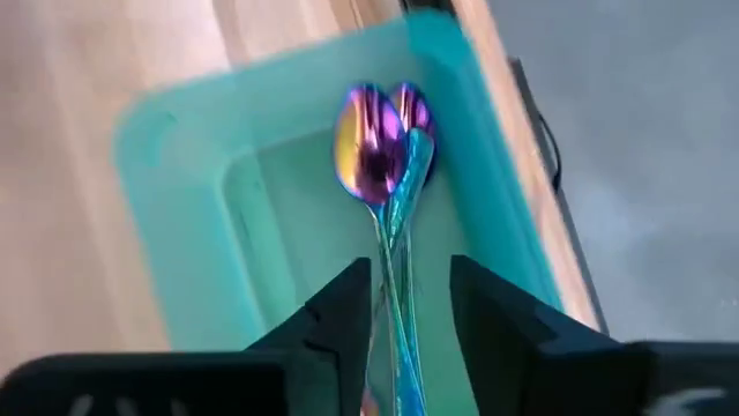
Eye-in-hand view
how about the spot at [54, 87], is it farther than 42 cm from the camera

No

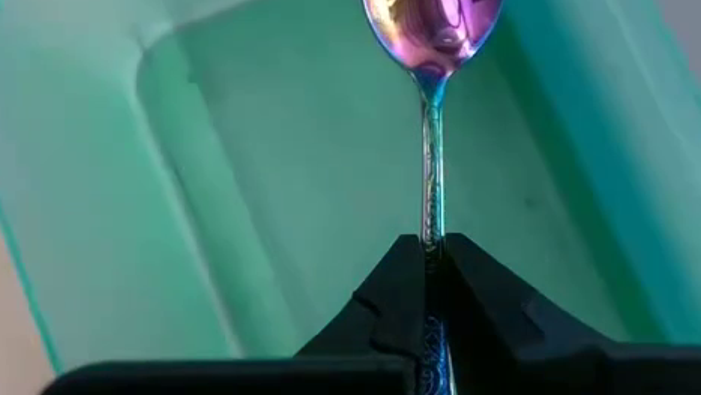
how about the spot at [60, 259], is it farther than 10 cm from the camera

Yes

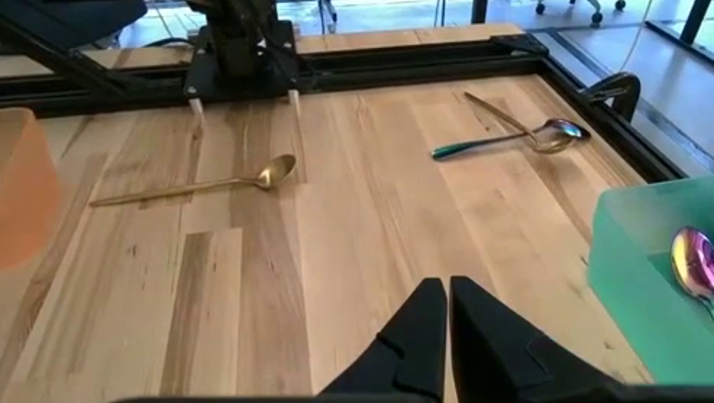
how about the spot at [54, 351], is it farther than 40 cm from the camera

No

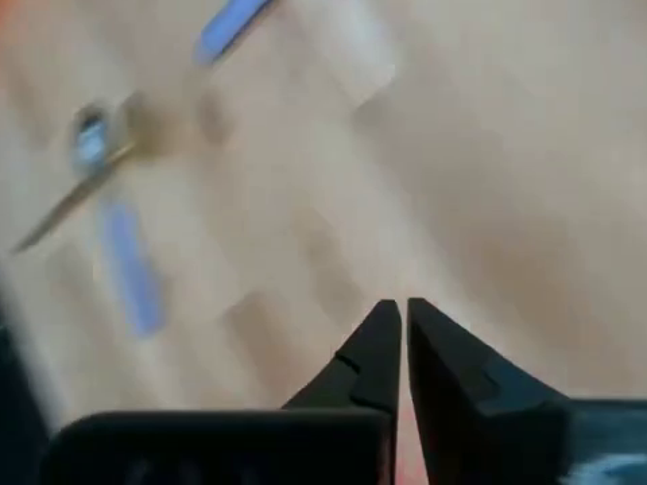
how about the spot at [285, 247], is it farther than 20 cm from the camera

Yes

